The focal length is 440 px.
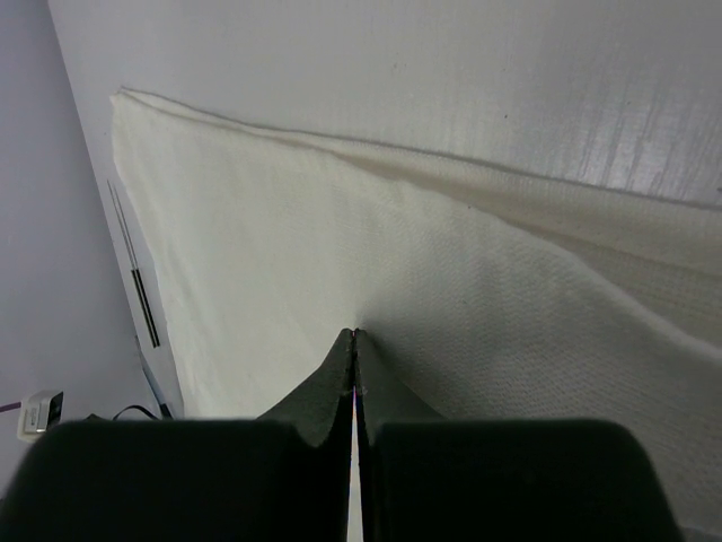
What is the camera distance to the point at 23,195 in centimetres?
72.4

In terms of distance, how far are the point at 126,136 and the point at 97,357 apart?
0.69m

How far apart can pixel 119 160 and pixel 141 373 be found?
679 millimetres

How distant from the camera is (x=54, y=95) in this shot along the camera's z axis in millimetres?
696

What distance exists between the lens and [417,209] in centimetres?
11.2

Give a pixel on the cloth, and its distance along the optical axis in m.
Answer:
[283, 226], 0.179 m

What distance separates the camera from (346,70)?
0.395ft

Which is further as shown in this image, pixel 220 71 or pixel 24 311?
pixel 24 311

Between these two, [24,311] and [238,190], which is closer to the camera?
[238,190]

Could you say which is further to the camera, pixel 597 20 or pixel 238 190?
pixel 238 190

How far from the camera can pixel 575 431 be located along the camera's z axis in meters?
0.03

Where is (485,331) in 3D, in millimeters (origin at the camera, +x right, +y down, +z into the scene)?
(30, 14, 105)

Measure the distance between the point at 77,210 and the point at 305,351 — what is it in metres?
0.77

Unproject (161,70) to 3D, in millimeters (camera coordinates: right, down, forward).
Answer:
(-115, -117, 254)

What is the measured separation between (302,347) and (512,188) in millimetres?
132

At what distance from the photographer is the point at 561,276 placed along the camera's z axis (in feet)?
0.28

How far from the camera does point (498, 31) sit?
82mm

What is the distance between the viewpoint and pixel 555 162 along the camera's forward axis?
80 millimetres
